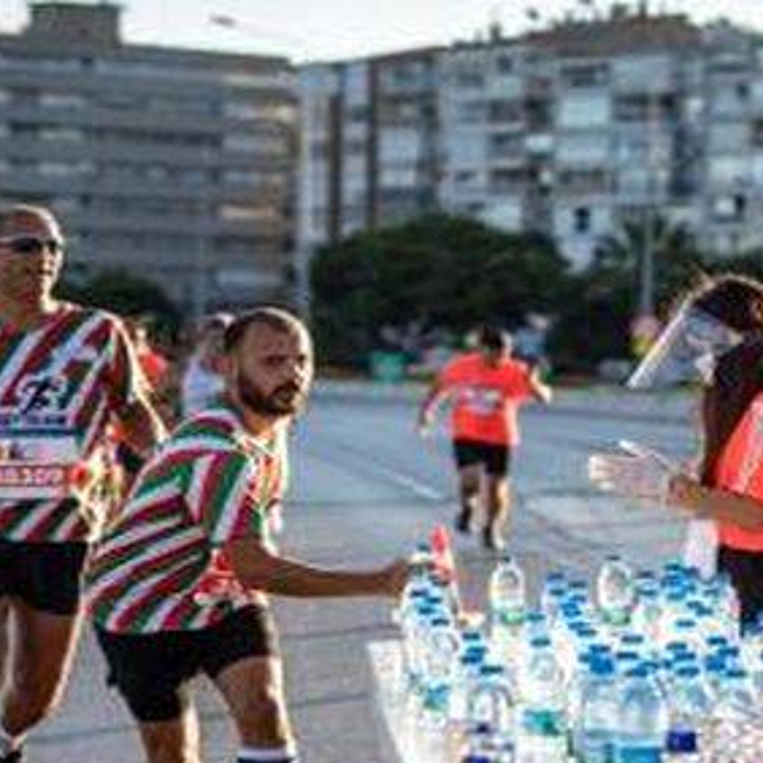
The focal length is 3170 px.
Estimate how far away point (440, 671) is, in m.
7.676
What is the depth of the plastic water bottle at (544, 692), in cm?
713.7
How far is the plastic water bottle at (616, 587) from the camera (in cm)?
921.1
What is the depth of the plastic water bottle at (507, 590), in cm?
982.8
